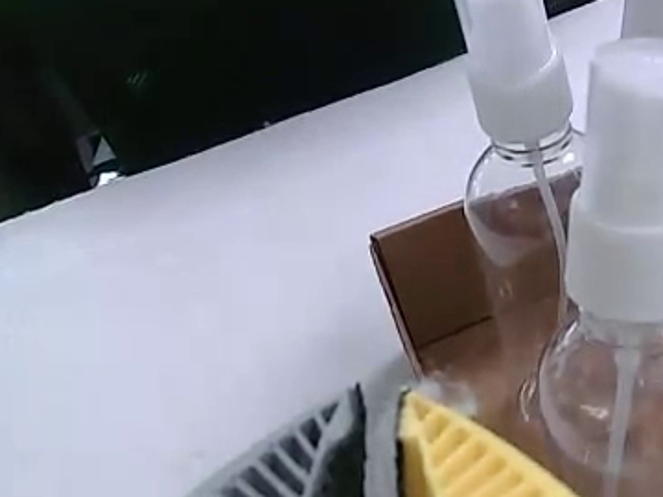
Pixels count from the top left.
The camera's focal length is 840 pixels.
Prompt: Work out how far the spot at (24, 157) is from the spot at (186, 451). Answer in centimetres. Tell me briefly.
Response: Estimated: 76.4 cm.

Prompt: Judging by depth only, is the spot at (24, 157) nearer to the viewer than the spot at (352, 32)?
Response: Nope.

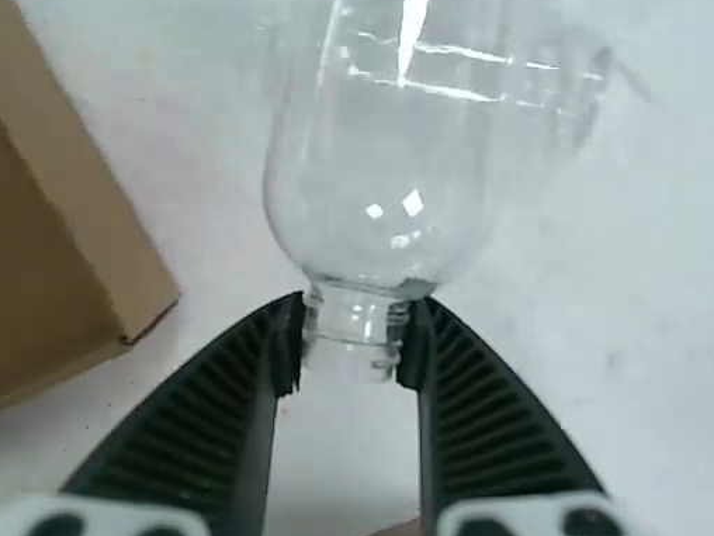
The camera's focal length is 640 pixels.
Prompt: Work out how far the spot at (138, 103) is from the box located at (35, 220). Answer in centimetres. Tell me briefly.
Response: Estimated: 7.2 cm.

Prompt: Judging by depth only, is the spot at (575, 56) nearer to the viewer than the box located at (35, 220)?
Response: Yep.

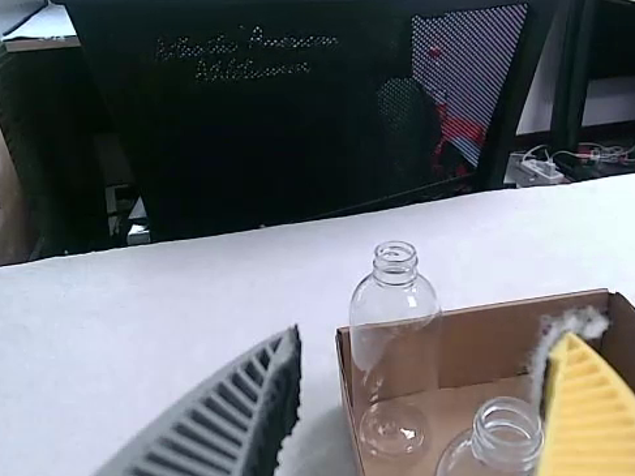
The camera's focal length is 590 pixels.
Prompt: Work out how far the spot at (493, 342) is from the spot at (46, 436). Answer in centimetres. Tell me briefly.
Response: Estimated: 29.0 cm.

Prompt: Judging by depth only, is the spot at (46, 436) nearer to the viewer than the spot at (292, 232)?
Response: Yep.

